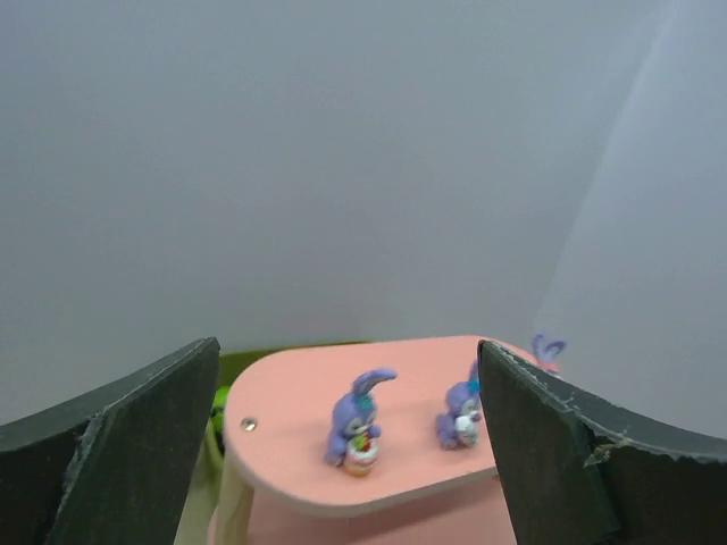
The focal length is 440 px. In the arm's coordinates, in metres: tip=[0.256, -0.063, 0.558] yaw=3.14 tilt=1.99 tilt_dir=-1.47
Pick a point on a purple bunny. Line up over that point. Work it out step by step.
Purple bunny: at (354, 411)
Spot straight below the gripper: below the image
Offset right in the image ≈ 0.031 m
Offset up in the image ≈ 0.140 m
Image right, in the arm's axes = (cos(yaw), sin(yaw)) = (cos(3.14), sin(3.14)) = (-1.000, 0.002)
Image up, in the arm's axes = (-sin(yaw), cos(yaw)) = (-0.002, -1.000)
Move = offset right × image right + offset up × image up = 0.031 × (-1.000, 0.002) + 0.140 × (-0.002, -1.000) = (-0.031, -0.140) m
Goal = tip + move = (0.256, -0.063) + (-0.031, -0.140) = (0.225, -0.203) m
Distance to move = √((-0.031)² + (-0.140)²) = 0.143 m
Lined up before moving (within 0.02 m)? 0.143 ≥ 0.02, so no
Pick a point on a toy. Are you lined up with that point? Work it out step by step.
Toy: at (546, 351)
Spot straight below the gripper: below the image
Offset right in the image ≈ 0.229 m
Offset up in the image ≈ 0.263 m
Image right, in the arm's axes = (cos(yaw), sin(yaw)) = (cos(3.14), sin(3.14)) = (-1.000, 0.002)
Image up, in the arm's axes = (-sin(yaw), cos(yaw)) = (-0.002, -1.000)
Move = offset right × image right + offset up × image up = 0.229 × (-1.000, 0.002) + 0.263 × (-0.002, -1.000) = (-0.230, -0.263) m
Goal = tip + move = (0.256, -0.063) + (-0.230, -0.263) = (0.026, -0.326) m
Distance to move = √((-0.230)² + (-0.263)²) = 0.349 m
Lined up (within 0.02 m)? 0.349 ≥ 0.02, so no
